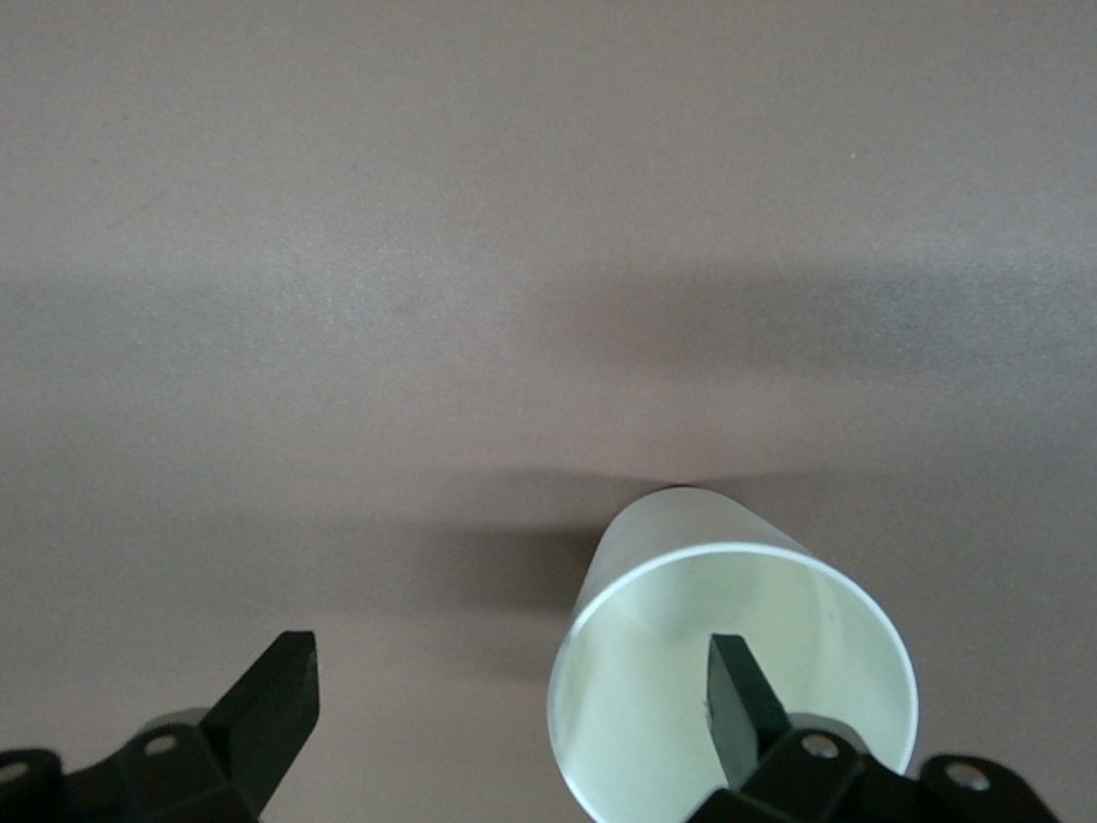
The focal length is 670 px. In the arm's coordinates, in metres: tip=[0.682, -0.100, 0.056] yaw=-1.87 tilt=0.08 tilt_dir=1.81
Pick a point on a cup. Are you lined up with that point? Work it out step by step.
Cup: pixel (638, 681)
Going straight down, the gripper lands at: (535, 578)
Offset right in the picture ≈ 0.033 m
Offset up in the picture ≈ -0.019 m
Picture right, in the arm's axes = (cos(yaw), sin(yaw)) = (cos(-1.87), sin(-1.87)) = (-0.295, -0.956)
Picture up, in the arm's axes = (-sin(yaw), cos(yaw)) = (0.956, -0.295)
Move = offset right · picture right + offset up · picture up = 0.033 · (-0.295, -0.956) + (-0.019) · (0.956, -0.295) = (-0.028, -0.026) m
New position = tip + move = (0.682, -0.100) + (-0.028, -0.026) = (0.654, -0.126) m
Distance to move = √((-0.028)² + (-0.026)²) = 0.038 m
Lined up (within 0.02 m)? 0.038 ≥ 0.02, so no
